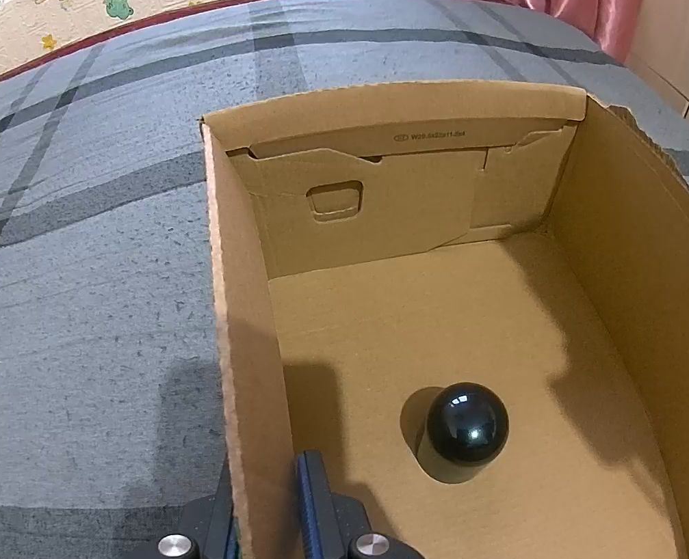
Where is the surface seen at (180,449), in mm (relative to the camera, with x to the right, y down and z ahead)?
(-81, 84, 187)

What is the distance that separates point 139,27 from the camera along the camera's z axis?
0.846 m

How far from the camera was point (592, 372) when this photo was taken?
0.213m

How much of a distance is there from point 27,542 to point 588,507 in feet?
0.976

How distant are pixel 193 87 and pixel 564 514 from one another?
53.2 cm

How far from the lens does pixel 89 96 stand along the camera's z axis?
0.472 meters

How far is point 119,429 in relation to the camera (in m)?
0.191

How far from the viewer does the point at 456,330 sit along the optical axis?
0.231 metres

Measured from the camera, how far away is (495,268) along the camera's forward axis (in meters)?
0.259

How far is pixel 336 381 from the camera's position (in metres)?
0.211

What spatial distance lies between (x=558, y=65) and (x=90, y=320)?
70.3cm

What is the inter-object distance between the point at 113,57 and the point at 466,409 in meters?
0.709

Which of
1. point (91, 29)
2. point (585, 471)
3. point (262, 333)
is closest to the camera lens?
point (262, 333)

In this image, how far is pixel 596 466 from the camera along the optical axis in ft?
0.587

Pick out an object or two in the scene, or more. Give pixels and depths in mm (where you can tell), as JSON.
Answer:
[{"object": "open cardboard box", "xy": [687, 308]}, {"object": "glossy black ball", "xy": [468, 424], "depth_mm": 157}, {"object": "bed cover", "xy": [3, 294], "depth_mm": 257}]

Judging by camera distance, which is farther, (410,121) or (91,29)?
(91,29)

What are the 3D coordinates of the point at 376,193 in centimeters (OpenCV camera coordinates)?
(1.8, -4.7, 22.7)

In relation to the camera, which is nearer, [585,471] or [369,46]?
[585,471]
